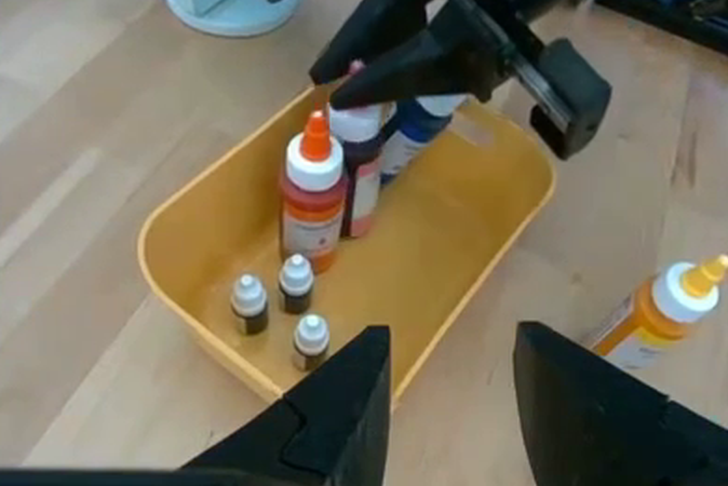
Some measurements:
If this image were displayed mirrored, would the yellow bottle at pixel [676, 297] show up on the right or left half?
A. right
B. left
B
In the picture, if the yellow bottle at pixel [676, 297] slid a little to the right, would the sideways gap between the yellow bottle at pixel [676, 297] and the blue-capped bottle at pixel [419, 120] widen?
A. yes
B. no
A
Reading the picture as a north-up map, is the yellow bottle at pixel [676, 297] further north than the blue-capped bottle at pixel [419, 120]?
A. no
B. yes
A
